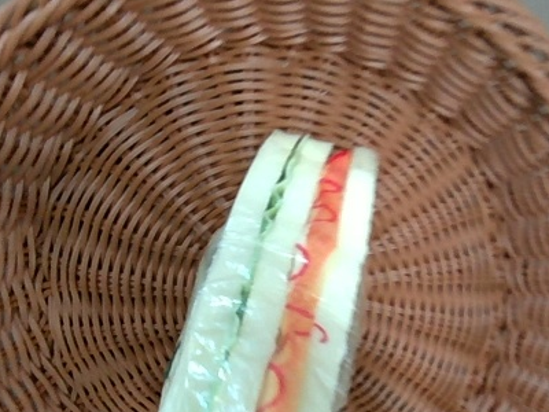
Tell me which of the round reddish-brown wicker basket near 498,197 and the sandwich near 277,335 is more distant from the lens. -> round reddish-brown wicker basket
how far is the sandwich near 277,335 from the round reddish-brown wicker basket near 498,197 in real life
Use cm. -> 13.4
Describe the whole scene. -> A sandwich, or a toy one, in clear plastic wrap lies inside a brown woven basket. It has pale layers with a thin green filling and a red-orange filling between them. The basket's weave surrounds it and fills most of the view.
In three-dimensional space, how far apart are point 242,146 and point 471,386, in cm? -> 15.7
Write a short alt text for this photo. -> Wrapped sandwich in a brown wicker basket
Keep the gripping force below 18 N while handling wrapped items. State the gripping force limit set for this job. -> 18 N
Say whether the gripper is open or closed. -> No gripper fingers can be seen in this photo, so I can't tell.
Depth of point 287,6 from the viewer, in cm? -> 22.1
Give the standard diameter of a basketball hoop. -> 18 inches (about 46 cm)
